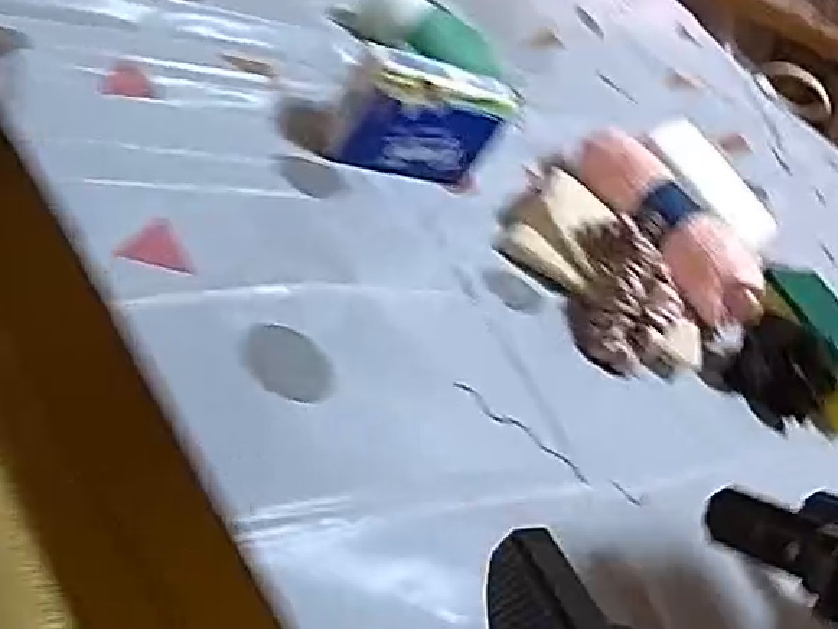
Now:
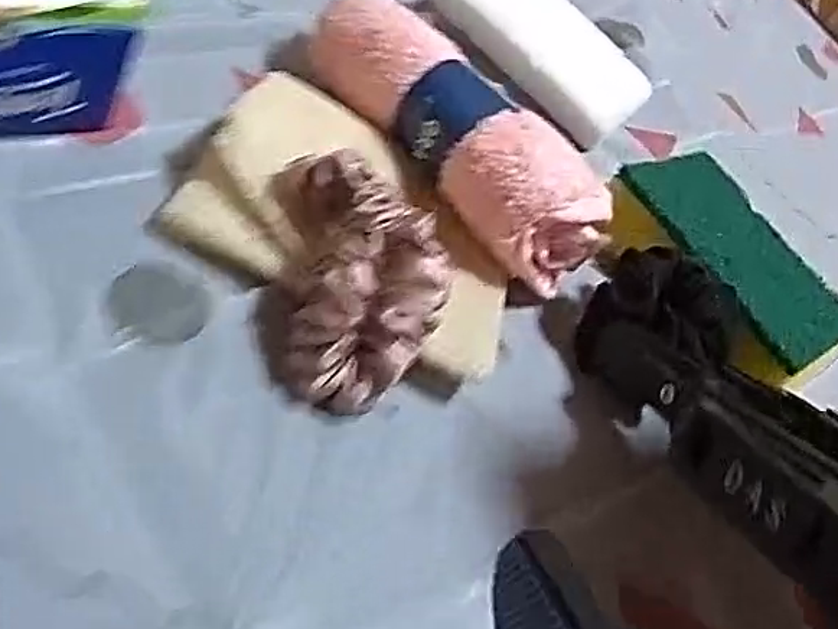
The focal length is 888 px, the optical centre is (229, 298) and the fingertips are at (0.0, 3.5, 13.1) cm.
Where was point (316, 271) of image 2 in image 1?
[605, 285]
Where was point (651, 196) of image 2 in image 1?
[783, 288]
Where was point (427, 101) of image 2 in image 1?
[656, 201]
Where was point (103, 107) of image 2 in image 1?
[462, 170]
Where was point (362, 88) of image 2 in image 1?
[611, 188]
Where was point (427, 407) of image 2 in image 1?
[660, 381]
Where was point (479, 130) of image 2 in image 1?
[689, 222]
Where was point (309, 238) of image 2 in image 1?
[598, 267]
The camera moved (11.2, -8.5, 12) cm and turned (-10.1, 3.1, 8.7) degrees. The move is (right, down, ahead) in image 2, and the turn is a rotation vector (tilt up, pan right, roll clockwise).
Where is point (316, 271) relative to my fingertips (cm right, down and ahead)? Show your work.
Same point in image 1: (605, 285)
Lens distortion: too large to triangulate
Estimated depth ≈ 23.3 cm
Right of the camera = (x − centre x) × depth / focal length = (316 − 229) × 23.3 / 888 = 2.3 cm
Down from the camera = (y − centre y) × depth / focal length = (271 − 298) × 23.3 / 888 = -0.7 cm
From the fingertips = (right, down, depth) − fingertips = (2.3, -0.7, 23.3) − (0.0, 3.5, 13.1) = (2.3, -4.2, 10.2) cm
Is that point where the fingertips would close? no
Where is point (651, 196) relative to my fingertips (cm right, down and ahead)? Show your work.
Same point in image 1: (783, 288)
Lens distortion: too large to triangulate
Estimated depth ≈ 28.9 cm
Right of the camera ≈ 15.0 cm
Down from the camera ≈ -3.6 cm
From the fingertips = (right, down, depth) − fingertips = (15.0, -3.6, 28.9) − (0.0, 3.5, 13.1) = (15.0, -7.1, 15.8) cm
Is that point where the fingertips would close? no
